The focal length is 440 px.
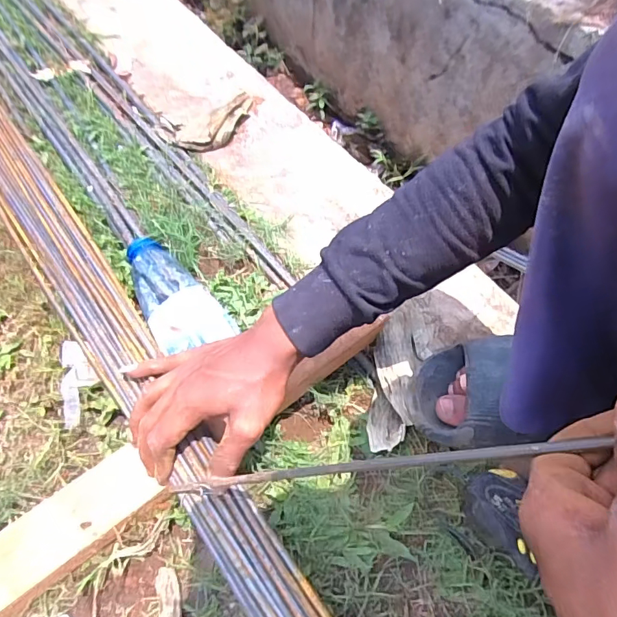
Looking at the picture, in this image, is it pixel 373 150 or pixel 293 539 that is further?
pixel 373 150

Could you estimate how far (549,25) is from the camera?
0.872 meters

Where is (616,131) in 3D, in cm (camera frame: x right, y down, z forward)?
(10.0, -5.8, 14.2)

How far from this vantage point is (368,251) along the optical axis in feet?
1.105

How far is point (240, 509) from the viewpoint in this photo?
35.6 cm

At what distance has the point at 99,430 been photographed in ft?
1.446

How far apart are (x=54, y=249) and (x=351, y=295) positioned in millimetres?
349

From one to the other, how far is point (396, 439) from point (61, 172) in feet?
1.836

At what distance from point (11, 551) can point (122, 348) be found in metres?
0.178

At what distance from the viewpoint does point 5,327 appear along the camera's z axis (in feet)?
1.617

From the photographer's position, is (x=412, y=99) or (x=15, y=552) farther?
(x=412, y=99)

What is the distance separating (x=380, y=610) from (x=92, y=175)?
0.599 m

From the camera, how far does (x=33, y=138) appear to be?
2.121 feet

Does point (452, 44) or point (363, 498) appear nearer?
point (363, 498)

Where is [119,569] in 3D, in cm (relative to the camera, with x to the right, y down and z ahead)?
(-15.8, 21.9, 37.8)

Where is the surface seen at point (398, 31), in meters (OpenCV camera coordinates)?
(0.240, -0.740, 1.173)

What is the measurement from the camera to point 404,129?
1.323 metres

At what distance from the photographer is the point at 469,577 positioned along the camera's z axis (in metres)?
0.388

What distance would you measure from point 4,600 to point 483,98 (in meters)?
1.215

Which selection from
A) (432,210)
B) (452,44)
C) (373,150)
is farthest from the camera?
(373,150)

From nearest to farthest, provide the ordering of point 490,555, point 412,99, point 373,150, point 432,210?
point 432,210 → point 490,555 → point 412,99 → point 373,150

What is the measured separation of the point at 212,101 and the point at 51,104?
0.798ft

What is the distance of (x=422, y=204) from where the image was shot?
0.323 metres
